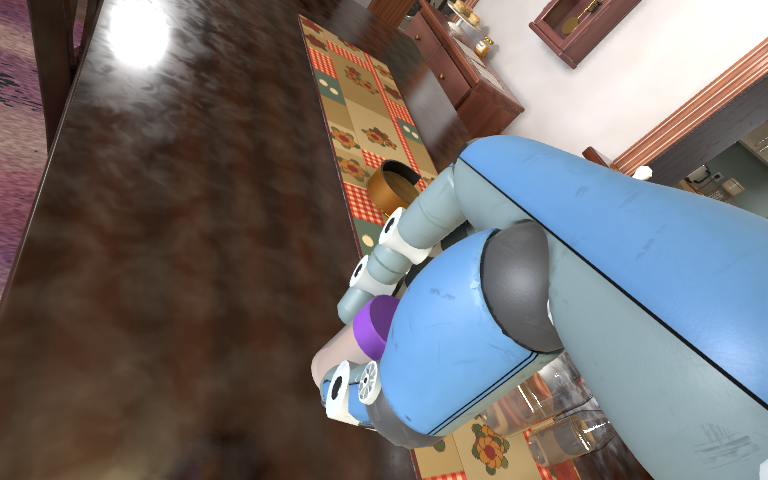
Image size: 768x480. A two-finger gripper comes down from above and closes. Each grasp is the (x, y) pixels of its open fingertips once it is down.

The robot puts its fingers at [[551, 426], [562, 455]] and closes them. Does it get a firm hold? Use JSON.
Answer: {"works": false, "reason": "too_narrow"}

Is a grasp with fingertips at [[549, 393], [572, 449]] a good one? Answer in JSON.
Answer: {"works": false, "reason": "finger_hits_object"}

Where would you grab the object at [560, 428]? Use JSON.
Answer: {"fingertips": [[548, 414], [576, 468]]}

